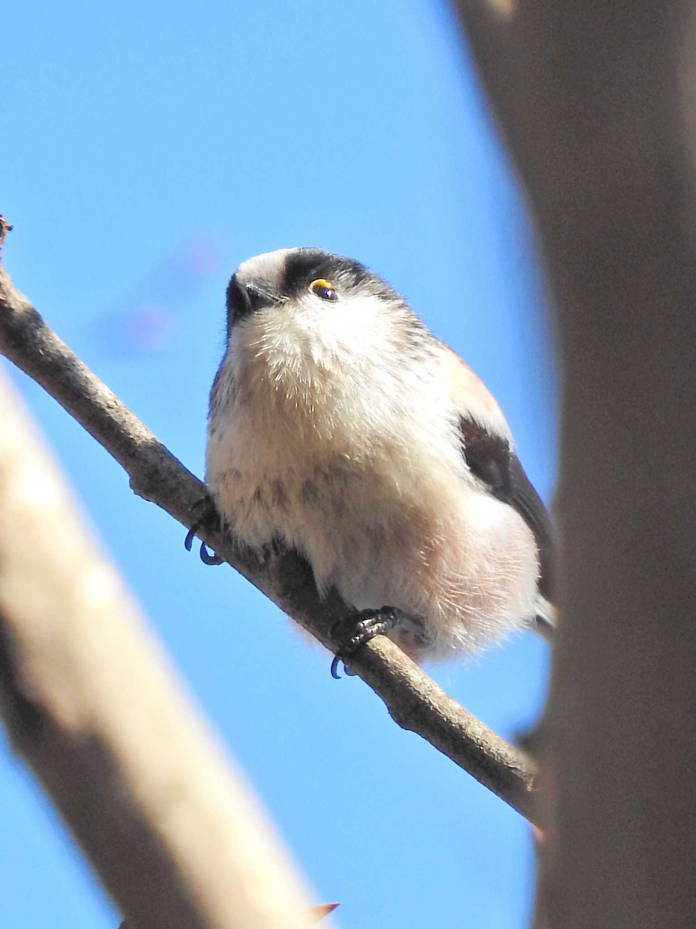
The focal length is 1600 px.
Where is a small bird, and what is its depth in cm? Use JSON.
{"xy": [374, 460], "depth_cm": 21.4}
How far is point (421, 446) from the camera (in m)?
0.220
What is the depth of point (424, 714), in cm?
18.8
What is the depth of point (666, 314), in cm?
11.6
